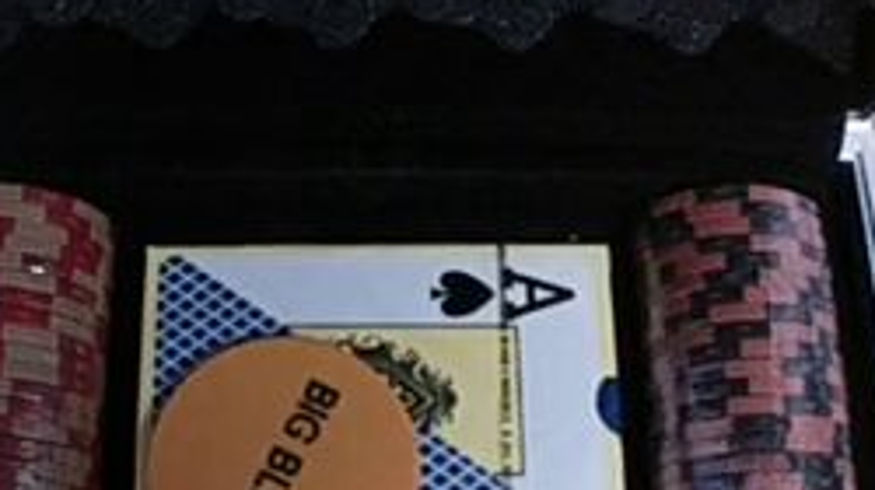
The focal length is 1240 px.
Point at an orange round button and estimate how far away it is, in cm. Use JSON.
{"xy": [281, 456], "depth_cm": 22.1}
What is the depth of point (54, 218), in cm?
22.1
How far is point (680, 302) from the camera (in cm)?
22.3
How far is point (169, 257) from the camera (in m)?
0.24
